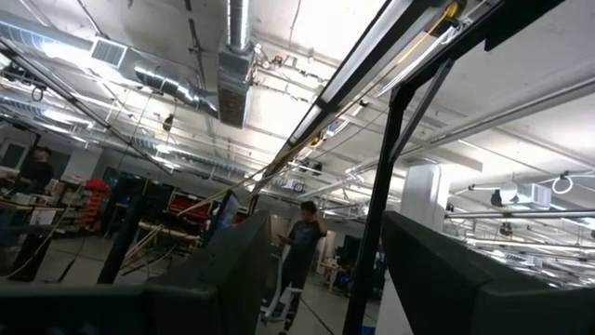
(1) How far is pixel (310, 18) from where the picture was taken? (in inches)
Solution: About 82.1 in from the camera.
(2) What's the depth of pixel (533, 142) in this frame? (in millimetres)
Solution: Maybe 2888 mm.
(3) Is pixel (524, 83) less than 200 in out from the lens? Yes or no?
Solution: Yes
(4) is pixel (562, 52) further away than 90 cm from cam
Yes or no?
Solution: Yes
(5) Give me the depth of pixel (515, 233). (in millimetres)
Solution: The camera is 4622 mm from pixel (515, 233).
